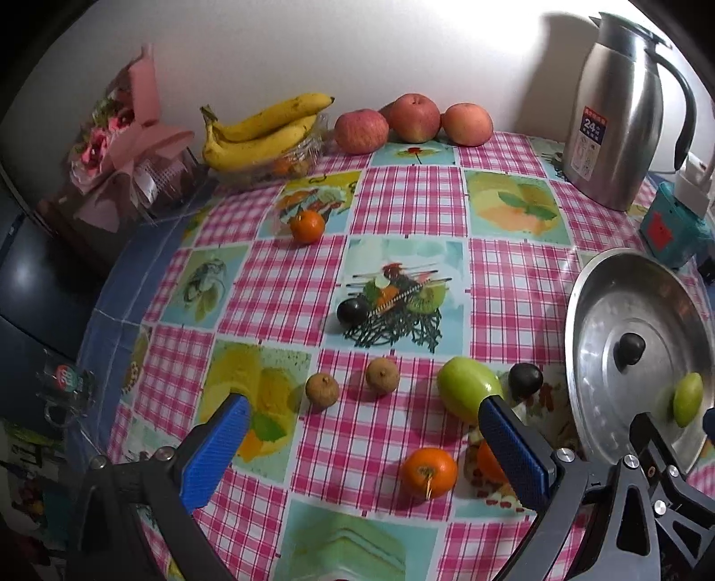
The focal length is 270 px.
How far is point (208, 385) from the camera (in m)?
0.24
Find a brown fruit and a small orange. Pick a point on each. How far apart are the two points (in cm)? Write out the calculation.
Brown fruit: at (380, 374), depth ≈ 18.9 cm
Small orange: at (428, 475), depth ≈ 14.3 cm
Offset in the image plane ≈ 6.2 cm
Depth offset = 18.9 - 14.3 = 4.6 cm
Straight-line distance = sqrt(offset in the image plane^2 + depth offset^2) = sqrt(6.2^2 + 4.6^2) = 7.7 cm
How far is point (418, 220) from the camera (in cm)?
27.0
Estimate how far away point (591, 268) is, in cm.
17.1
